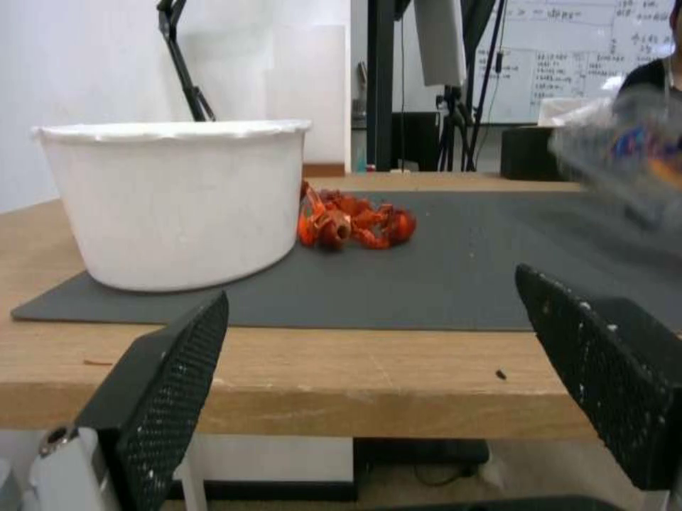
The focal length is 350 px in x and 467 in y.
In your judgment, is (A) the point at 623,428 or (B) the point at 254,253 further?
(B) the point at 254,253

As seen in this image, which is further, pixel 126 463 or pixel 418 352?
pixel 418 352

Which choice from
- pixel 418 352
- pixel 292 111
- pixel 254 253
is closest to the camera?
pixel 418 352

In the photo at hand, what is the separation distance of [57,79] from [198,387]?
0.921 metres

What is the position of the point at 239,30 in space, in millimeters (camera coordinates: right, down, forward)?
(-212, -360, 722)

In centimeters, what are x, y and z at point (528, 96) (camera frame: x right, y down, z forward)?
(119.7, -77.5, 218.9)

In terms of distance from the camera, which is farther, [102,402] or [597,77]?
[597,77]

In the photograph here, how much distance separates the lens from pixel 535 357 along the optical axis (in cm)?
18.7

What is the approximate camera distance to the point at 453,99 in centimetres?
180.5

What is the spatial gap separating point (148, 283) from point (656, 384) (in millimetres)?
273

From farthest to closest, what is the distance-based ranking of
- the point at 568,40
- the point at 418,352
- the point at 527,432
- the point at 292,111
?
the point at 568,40
the point at 292,111
the point at 418,352
the point at 527,432

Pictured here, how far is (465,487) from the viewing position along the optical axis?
3.561 feet

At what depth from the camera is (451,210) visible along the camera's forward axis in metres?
0.462

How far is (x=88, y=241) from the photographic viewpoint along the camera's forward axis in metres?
0.250

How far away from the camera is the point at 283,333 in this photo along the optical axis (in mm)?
213

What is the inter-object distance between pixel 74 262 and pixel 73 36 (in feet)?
2.028

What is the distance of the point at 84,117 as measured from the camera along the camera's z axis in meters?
0.769

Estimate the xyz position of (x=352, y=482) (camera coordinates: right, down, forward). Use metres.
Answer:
(0.035, 0.499, 1.024)

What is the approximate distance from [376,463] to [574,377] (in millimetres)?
1175

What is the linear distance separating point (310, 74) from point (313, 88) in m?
0.021

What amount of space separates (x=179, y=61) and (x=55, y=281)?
0.470 meters

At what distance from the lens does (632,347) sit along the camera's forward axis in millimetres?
75

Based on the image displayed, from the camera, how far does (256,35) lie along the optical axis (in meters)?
0.724
